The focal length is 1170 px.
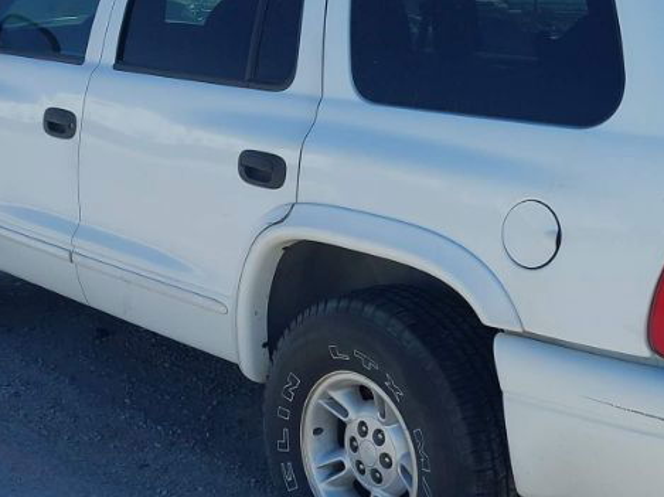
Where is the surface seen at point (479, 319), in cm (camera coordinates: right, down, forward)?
(38, 18, 302)

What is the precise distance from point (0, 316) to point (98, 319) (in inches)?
18.8

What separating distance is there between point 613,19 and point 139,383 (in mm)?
2962

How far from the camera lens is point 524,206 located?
110 inches

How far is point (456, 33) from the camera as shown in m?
3.14

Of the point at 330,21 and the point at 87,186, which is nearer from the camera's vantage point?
the point at 330,21

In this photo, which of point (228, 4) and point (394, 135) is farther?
point (228, 4)

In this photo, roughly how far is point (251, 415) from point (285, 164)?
5.29 ft

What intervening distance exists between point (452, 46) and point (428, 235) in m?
0.53

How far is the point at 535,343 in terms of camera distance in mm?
2825

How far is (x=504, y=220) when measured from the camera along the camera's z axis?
9.33 feet

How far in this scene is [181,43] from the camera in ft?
13.1

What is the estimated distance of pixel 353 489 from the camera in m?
3.48

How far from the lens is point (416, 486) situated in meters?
3.13

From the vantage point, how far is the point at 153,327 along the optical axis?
4.16 metres

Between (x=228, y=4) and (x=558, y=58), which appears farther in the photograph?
(x=228, y=4)

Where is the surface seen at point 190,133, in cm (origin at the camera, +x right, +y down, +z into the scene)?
(-44, -36, 378)

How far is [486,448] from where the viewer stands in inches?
118

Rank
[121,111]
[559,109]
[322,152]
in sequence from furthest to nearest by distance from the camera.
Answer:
[121,111] > [322,152] > [559,109]

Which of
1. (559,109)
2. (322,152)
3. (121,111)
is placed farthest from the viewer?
(121,111)

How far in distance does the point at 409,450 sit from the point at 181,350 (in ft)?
8.10

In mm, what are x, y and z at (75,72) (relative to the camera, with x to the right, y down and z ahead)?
(-920, -636, 4346)

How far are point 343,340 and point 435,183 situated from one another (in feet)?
1.75
